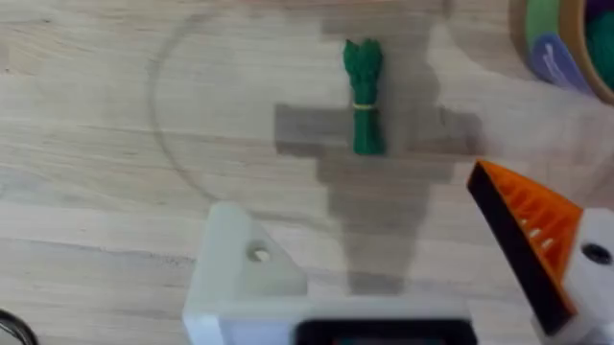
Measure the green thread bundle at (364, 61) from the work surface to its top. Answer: around 0.028 m
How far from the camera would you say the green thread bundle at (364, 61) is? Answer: around 0.293 m
